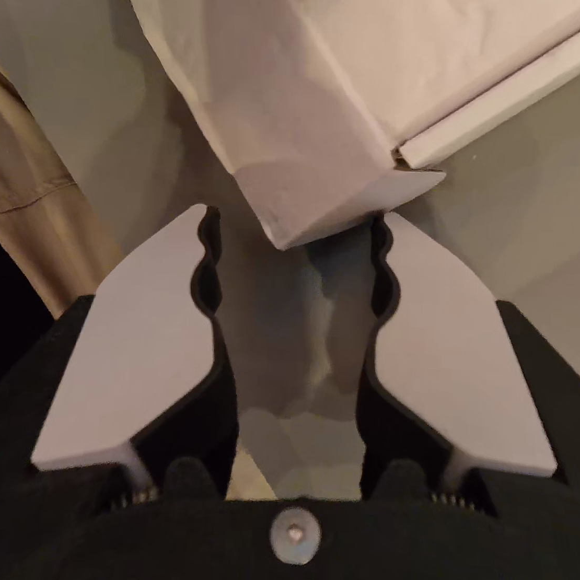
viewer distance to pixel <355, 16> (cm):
8.9
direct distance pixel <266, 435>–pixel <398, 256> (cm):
12.0
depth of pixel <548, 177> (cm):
12.5
